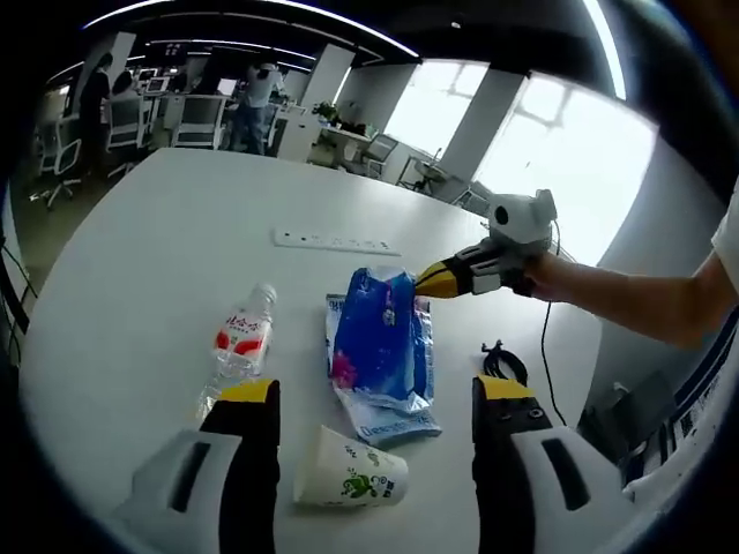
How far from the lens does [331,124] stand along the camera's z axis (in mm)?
2990

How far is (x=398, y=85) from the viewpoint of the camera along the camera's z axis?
12.329 feet

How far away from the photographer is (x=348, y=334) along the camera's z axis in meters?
0.209

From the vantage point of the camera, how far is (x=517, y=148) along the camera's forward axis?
2151 millimetres

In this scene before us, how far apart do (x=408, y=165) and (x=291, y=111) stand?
92.19 inches

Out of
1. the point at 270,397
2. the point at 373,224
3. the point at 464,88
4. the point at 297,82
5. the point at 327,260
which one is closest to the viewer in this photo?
the point at 270,397

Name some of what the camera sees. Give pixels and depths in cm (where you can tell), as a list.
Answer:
- white power strip (336, 241): 49.6 cm
- large white round tabletop (150, 266)

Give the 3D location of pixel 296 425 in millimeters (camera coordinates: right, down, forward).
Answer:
(-79, 148, 195)

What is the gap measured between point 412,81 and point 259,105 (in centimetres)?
318.6

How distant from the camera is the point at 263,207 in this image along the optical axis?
0.493 metres

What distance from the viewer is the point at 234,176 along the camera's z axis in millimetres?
562

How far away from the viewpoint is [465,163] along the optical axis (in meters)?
2.718

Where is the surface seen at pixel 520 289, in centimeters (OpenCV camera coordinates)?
(18.9, 2.0, 28.1)

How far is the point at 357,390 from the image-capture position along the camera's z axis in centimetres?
18.8

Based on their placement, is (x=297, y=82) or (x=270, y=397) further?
(x=297, y=82)

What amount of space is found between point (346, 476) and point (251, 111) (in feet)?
9.108

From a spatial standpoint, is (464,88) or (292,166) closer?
(292,166)

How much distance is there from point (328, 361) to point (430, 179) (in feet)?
9.981
